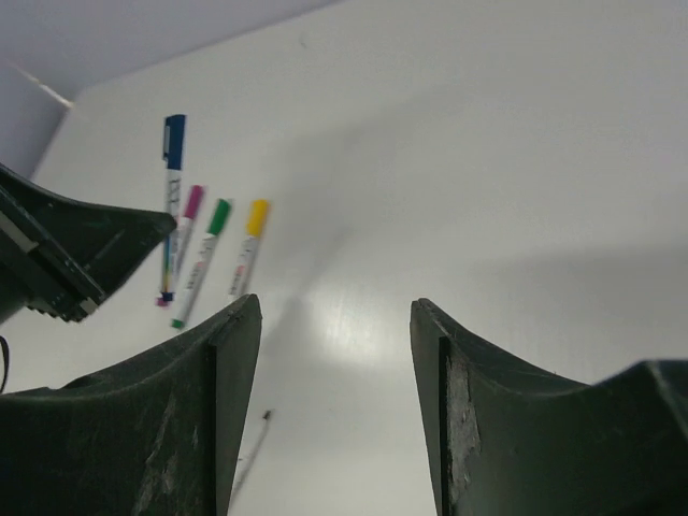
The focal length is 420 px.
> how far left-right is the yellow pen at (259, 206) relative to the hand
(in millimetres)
Left: 89 millimetres
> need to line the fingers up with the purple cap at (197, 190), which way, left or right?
Left
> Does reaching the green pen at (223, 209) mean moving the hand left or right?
Left
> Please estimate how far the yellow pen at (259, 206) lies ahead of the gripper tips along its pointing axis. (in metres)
Approx. 0.221 metres
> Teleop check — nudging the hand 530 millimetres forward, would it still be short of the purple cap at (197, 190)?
No
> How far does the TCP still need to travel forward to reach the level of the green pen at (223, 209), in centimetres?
Approx. 23.5 centimetres
